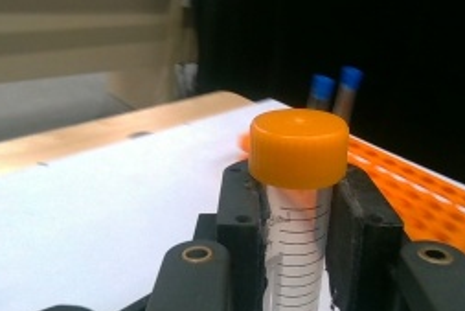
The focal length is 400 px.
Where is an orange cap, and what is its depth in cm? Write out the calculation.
Position in the image: (296, 137)
Endpoints: (250, 149), (346, 149)
Size in the image = 346 - 250 = 96 px
True size ≈ 2.2 cm
Distance = focal length × true size / size in the image = 400 × 2.2 / 96 = 9.2 cm
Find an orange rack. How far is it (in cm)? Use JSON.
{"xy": [432, 201], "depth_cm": 38.3}
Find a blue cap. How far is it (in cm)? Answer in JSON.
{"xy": [351, 76], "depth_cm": 42.1}
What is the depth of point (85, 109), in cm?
210.9
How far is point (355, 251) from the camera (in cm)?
8.0
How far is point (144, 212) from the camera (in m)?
0.375
